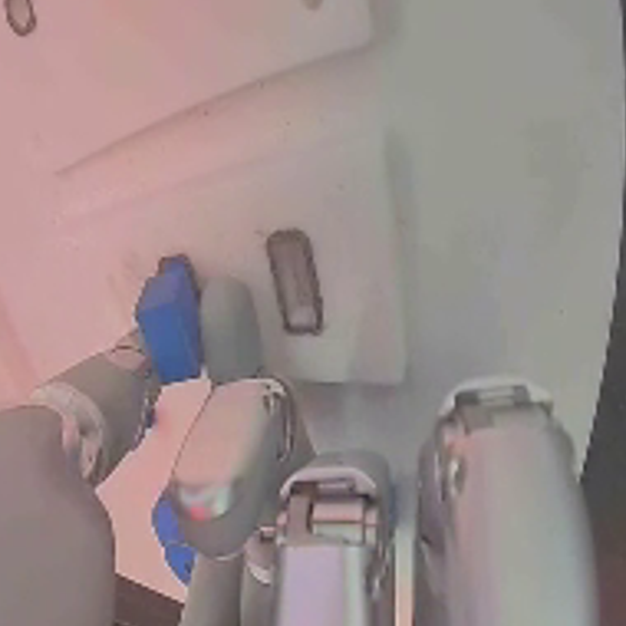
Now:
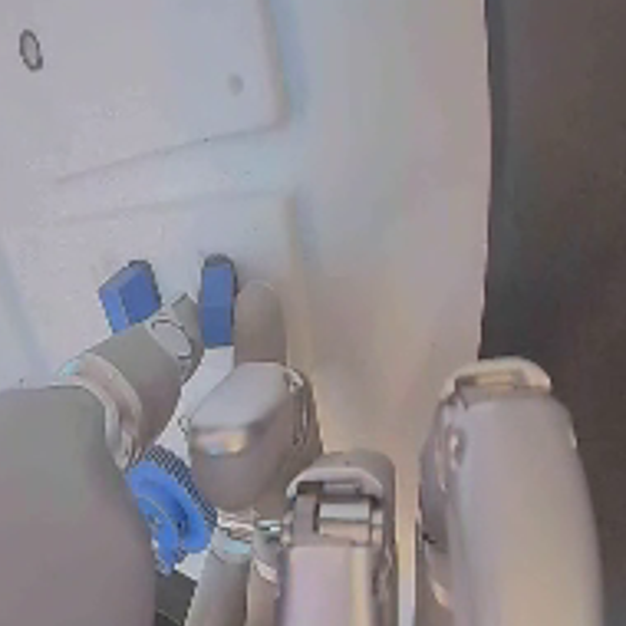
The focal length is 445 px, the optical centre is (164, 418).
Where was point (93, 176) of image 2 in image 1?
[106, 158]
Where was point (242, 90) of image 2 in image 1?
[321, 3]
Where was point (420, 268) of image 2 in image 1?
[546, 217]
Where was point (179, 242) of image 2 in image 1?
[230, 222]
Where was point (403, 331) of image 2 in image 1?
[524, 299]
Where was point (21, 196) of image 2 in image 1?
[12, 203]
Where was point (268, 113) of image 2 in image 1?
[359, 29]
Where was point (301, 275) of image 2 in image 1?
[399, 242]
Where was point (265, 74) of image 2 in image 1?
out of view
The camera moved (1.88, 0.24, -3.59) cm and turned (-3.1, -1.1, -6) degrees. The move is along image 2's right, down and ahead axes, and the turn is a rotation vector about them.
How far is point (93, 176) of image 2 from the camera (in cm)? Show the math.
Same point in image 1: (106, 158)
Lens distortion: too large to triangulate
Depth by eye ≈ 15.9 cm
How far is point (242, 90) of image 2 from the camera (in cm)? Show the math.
Same point in image 1: (321, 3)
Lens distortion: too large to triangulate
Depth by eye ≈ 10.1 cm
